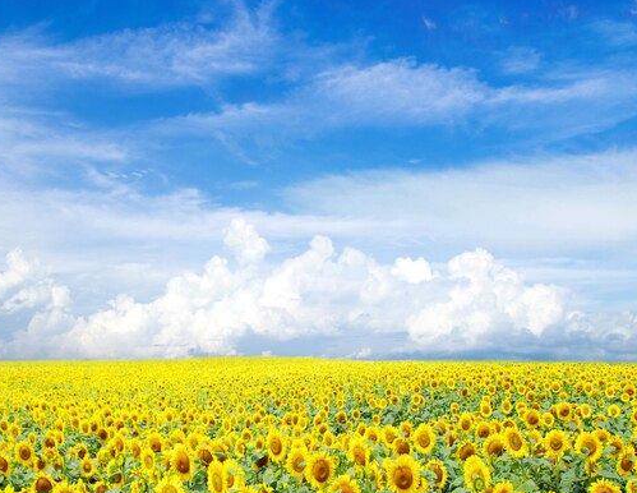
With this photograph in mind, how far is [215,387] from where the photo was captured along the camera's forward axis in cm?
2762

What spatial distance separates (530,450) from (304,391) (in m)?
14.3

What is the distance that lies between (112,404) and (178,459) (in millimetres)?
15319

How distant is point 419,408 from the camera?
18348 mm

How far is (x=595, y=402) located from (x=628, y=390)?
201 centimetres

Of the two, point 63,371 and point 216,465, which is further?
point 63,371

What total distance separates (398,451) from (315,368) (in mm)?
30492

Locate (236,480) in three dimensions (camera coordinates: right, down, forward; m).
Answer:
(-0.81, 2.31, 6.54)

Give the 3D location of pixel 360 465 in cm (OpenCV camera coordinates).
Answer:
(48, 249, 758)

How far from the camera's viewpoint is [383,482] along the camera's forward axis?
7.12 m

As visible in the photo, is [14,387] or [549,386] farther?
[14,387]

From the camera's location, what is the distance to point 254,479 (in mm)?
8068

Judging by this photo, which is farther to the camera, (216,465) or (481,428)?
(481,428)

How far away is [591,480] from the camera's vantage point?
835 centimetres

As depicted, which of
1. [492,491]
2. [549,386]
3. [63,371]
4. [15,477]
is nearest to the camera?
[492,491]

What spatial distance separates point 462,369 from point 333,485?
21198 millimetres

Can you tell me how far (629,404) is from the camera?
1705 cm

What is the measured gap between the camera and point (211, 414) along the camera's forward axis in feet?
48.3

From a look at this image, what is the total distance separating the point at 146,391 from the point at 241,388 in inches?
170

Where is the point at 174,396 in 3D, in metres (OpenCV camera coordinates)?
(-5.37, 5.60, 24.67)

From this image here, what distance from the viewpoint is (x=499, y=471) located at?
8.67m

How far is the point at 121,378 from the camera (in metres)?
35.7

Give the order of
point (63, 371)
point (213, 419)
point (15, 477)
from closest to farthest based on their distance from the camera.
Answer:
point (15, 477), point (213, 419), point (63, 371)
